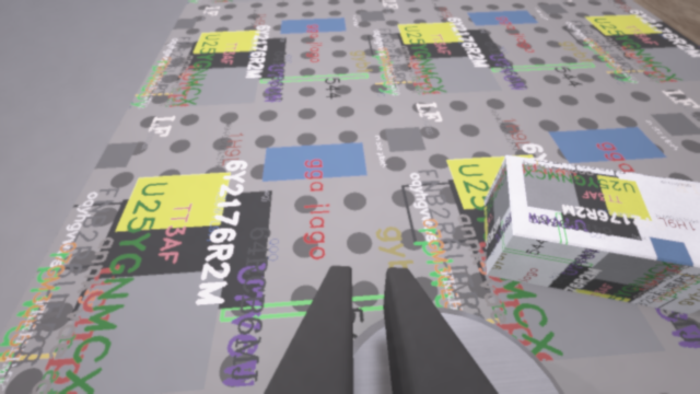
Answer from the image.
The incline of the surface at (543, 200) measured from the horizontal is 0°.
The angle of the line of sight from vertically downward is 39°.
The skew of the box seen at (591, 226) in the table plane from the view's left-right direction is 13°.
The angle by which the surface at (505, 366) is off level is 0°.
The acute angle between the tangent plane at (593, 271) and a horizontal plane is 90°.
